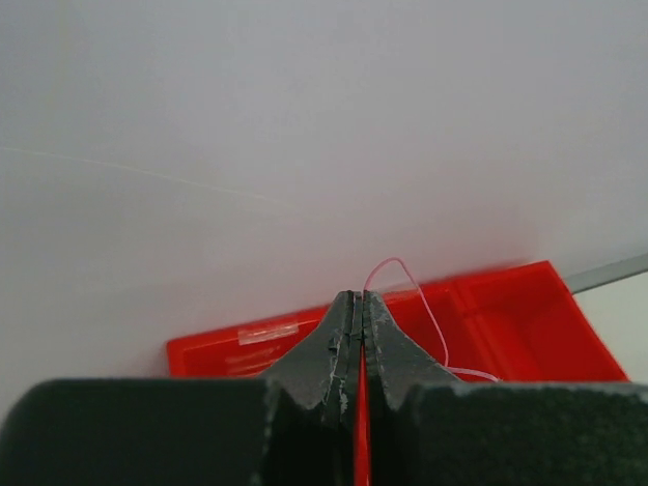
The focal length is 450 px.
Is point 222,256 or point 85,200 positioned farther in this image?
point 222,256

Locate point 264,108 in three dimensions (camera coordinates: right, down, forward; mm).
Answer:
(-25, -57, 195)

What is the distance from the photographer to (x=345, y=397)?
0.223 ft

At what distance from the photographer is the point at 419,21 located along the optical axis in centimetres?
18.4

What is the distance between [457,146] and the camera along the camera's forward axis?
25.8 cm

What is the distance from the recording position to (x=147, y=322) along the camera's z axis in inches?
11.70

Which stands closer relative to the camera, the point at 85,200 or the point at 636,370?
the point at 85,200

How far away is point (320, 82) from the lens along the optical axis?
0.193m

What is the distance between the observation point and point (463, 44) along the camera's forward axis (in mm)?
200

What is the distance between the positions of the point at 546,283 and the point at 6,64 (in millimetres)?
438

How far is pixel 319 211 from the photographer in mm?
265

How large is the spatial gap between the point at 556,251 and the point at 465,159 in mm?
244

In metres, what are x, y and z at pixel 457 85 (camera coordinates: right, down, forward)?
(0.067, -0.079, 0.219)

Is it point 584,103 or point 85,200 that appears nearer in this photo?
point 85,200

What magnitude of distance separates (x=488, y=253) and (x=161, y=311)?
0.273m

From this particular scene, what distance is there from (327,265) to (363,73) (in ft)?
0.496

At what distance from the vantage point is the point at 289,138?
21.3cm

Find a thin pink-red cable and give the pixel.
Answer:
(433, 319)
